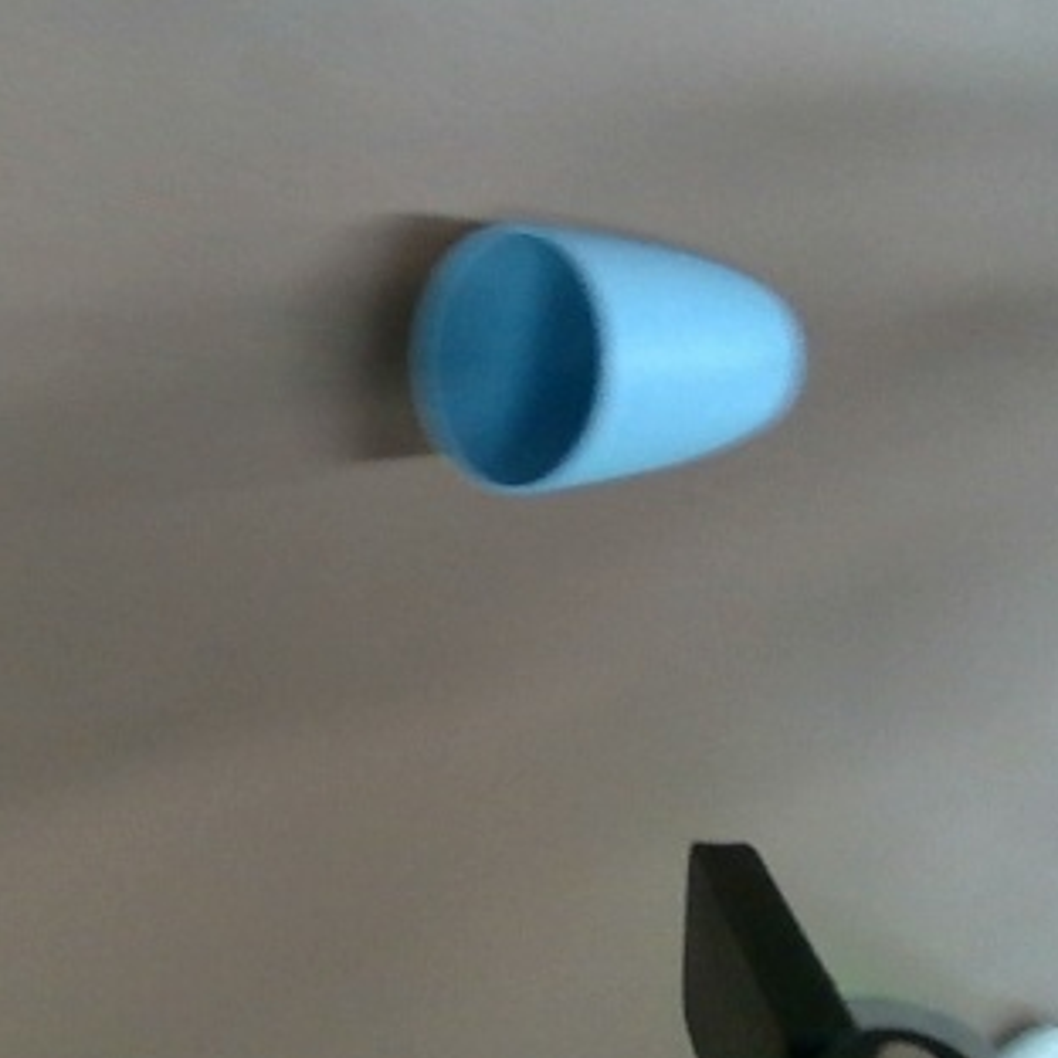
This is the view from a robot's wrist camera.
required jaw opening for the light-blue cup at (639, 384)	6.9 cm.
